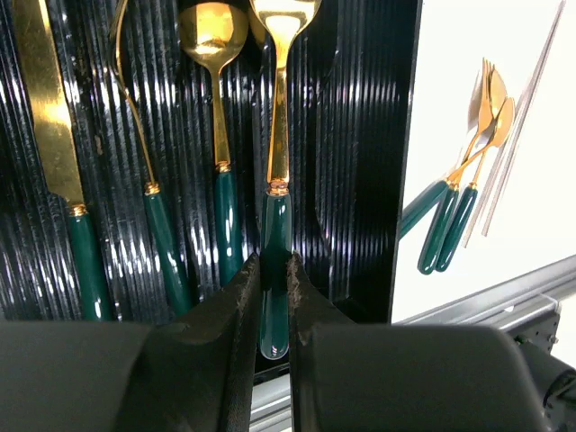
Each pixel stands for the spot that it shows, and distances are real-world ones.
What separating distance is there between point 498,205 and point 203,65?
0.31 m

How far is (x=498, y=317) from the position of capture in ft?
1.37

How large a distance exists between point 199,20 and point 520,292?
45.3cm

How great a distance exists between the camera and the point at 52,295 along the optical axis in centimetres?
19.1

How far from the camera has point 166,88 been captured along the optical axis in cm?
18.3

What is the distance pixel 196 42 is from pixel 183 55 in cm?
1.0

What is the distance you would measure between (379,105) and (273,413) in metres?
0.26

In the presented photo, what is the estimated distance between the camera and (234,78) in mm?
197

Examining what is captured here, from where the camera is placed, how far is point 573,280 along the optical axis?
48.1cm

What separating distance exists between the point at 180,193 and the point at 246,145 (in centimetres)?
4.8

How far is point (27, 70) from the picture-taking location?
0.16 meters

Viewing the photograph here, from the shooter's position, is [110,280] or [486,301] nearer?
[110,280]

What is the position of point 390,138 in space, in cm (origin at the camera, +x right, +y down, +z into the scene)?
(6.4, -5.1, 22.3)

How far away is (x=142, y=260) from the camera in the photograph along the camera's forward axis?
0.674 ft

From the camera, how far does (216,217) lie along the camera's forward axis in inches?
8.34

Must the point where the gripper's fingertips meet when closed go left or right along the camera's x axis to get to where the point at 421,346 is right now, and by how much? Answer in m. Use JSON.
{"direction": "right", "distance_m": 0.018}

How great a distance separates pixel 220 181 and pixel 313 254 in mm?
93

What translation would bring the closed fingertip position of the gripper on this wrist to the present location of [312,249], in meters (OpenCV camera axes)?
(0.024, 0.005, 0.108)

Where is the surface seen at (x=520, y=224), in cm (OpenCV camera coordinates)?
(25.3, 0.6, 38.0)

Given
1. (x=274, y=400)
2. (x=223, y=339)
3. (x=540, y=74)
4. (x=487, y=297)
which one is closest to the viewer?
(x=223, y=339)

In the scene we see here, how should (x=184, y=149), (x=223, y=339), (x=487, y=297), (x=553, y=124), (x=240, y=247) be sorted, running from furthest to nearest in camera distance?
(x=487, y=297) → (x=553, y=124) → (x=240, y=247) → (x=184, y=149) → (x=223, y=339)

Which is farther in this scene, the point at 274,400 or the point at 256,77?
the point at 274,400

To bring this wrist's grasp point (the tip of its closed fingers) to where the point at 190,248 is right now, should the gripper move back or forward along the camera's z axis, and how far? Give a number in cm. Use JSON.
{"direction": "forward", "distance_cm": 6.3}

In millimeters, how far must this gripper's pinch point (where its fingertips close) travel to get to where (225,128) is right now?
87

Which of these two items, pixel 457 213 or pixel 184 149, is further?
pixel 457 213

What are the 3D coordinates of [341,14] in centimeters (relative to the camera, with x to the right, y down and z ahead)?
(3.2, -12.4, 21.2)

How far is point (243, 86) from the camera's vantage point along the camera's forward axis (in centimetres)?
20.1
